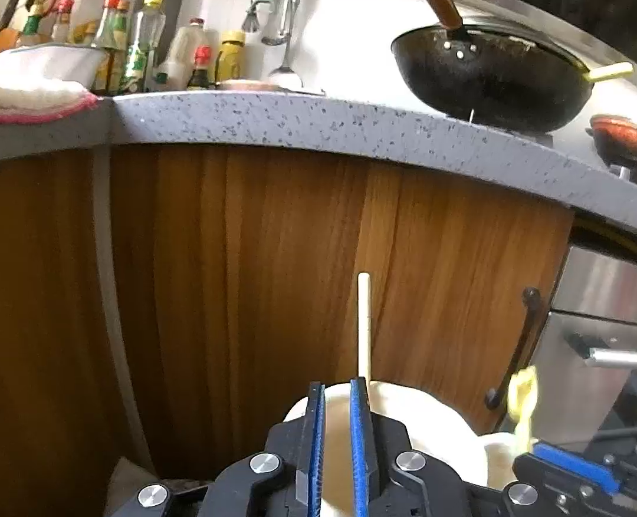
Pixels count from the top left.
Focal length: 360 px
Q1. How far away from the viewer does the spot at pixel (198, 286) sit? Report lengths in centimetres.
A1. ~34.5 cm.

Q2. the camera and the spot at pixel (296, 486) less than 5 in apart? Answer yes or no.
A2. Yes.

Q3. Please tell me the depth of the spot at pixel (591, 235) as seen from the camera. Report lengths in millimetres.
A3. ~342 mm.

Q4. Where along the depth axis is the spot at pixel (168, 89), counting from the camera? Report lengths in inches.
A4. ~25.7 in.

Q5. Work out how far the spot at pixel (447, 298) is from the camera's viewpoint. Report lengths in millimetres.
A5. ~335 mm.

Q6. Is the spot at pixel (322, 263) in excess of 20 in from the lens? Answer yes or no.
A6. No.

